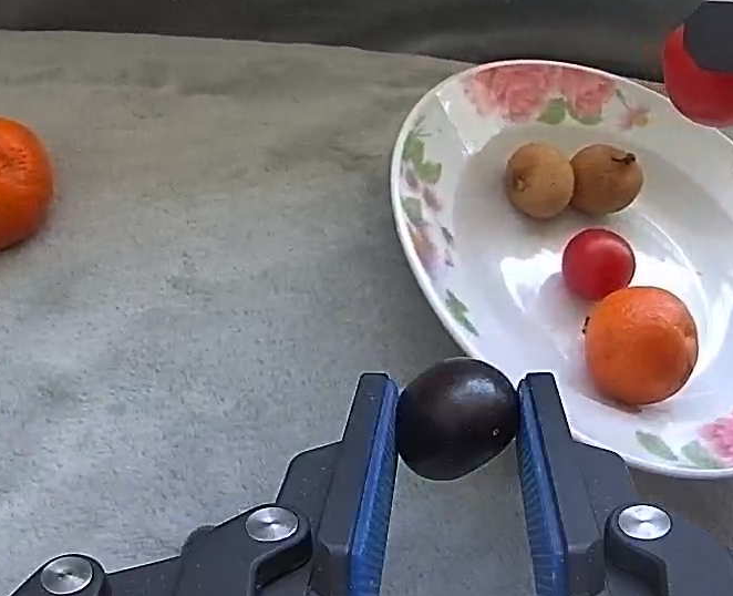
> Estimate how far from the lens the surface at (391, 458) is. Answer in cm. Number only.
10.8
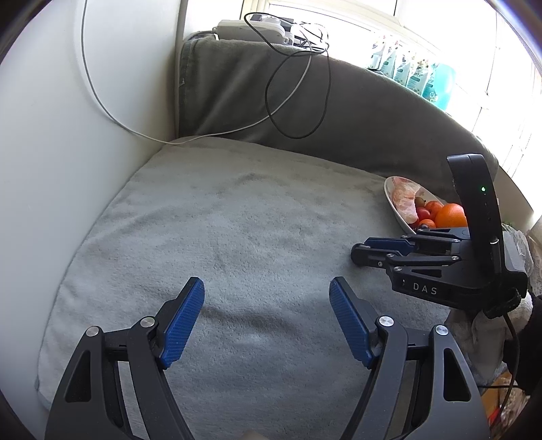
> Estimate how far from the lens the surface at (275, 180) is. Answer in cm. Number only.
29.1
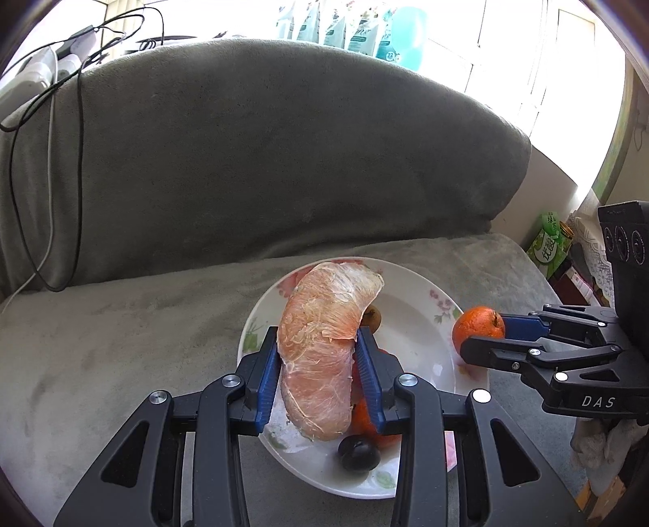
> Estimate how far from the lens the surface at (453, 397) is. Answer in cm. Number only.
7.0
